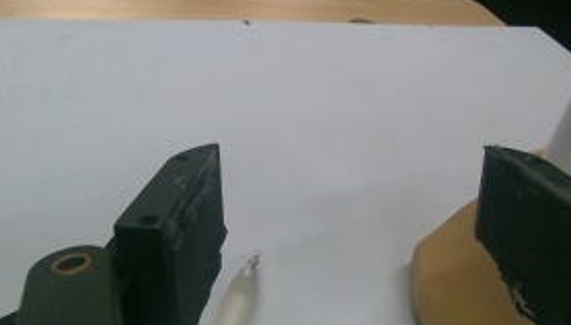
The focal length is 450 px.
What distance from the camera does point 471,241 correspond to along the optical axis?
0.169 m

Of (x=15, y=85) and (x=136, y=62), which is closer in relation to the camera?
(x=15, y=85)

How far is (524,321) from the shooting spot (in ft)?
0.490

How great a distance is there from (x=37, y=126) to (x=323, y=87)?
0.559ft

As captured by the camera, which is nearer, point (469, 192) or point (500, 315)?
point (500, 315)

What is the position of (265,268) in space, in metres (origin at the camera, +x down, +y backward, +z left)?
(0.045, -0.191, 0.008)

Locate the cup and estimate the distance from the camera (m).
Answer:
(475, 317), 0.162 m

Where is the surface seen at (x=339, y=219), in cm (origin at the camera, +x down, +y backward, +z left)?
(2.8, -22.3, -2.7)

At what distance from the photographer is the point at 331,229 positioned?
216 millimetres

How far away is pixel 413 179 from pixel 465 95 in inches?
5.25

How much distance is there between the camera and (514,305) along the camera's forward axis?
0.489 feet

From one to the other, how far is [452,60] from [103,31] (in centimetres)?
28.5

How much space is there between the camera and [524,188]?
0.292ft

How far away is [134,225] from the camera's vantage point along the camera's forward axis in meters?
0.071

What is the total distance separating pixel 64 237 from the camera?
0.575 ft

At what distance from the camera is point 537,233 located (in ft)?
0.276

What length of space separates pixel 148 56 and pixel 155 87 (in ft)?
0.096

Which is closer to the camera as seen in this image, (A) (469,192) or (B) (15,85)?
(B) (15,85)
